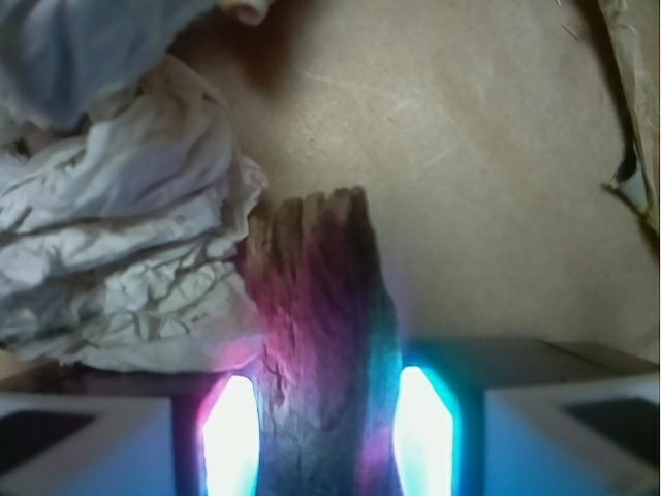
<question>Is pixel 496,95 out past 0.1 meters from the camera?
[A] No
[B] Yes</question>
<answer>[A]</answer>
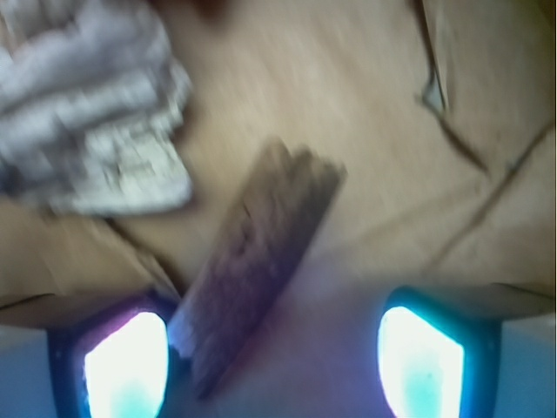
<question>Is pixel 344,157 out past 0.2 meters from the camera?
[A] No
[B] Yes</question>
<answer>[A]</answer>
